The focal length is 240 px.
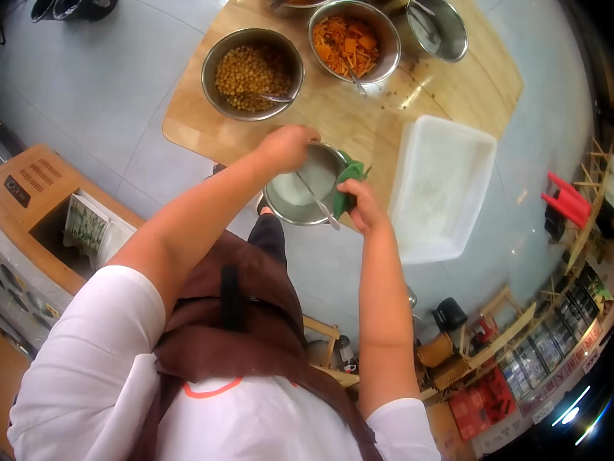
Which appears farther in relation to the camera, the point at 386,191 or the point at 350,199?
the point at 386,191

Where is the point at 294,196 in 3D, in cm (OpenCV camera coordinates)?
(-2.6, -7.1, 49.6)

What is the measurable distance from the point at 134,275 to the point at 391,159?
1.756 ft

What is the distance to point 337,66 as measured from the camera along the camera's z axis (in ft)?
1.228

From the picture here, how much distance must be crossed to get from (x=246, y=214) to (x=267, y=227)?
0.395ft

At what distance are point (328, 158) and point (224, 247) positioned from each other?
31.3cm

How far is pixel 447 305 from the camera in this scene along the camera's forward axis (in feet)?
6.720

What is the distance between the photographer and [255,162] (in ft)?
1.019

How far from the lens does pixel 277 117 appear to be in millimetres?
429

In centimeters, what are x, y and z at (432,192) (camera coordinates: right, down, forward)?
(31.0, -9.4, 52.2)

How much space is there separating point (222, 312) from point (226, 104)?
35.9 cm

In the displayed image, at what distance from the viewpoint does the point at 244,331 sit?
0.936 ft

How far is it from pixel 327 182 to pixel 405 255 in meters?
0.294

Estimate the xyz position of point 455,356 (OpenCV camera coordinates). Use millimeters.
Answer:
(1487, 1215, 1757)

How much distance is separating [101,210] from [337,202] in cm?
103.6

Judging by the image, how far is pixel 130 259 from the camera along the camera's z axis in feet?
0.601

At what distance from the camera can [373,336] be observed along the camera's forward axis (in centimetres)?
31.7

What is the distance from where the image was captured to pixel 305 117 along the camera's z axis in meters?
0.436

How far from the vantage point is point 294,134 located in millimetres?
340
